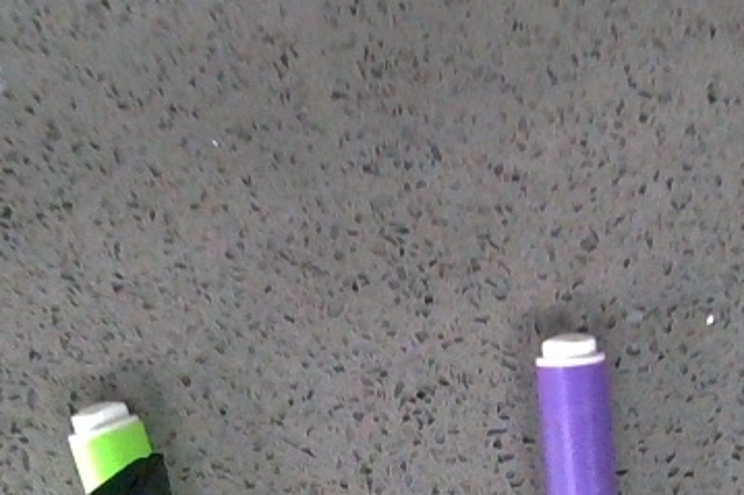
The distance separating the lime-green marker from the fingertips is 10.2cm.
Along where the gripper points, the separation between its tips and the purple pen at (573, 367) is 6.9cm.
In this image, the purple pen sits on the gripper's right.
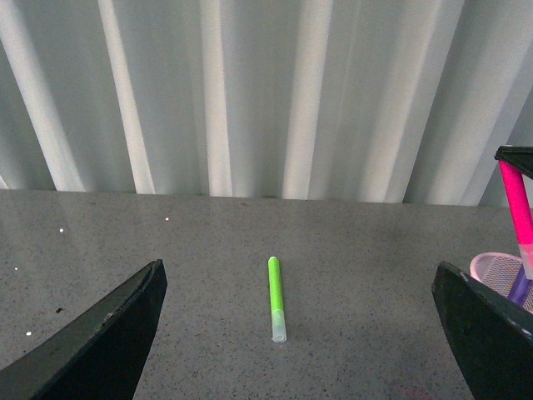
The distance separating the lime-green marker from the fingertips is 36.4cm.
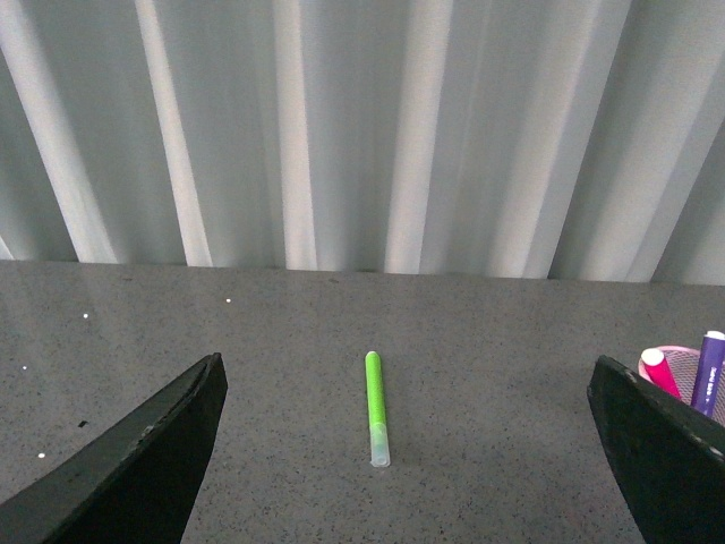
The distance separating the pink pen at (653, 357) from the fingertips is 37.3cm.
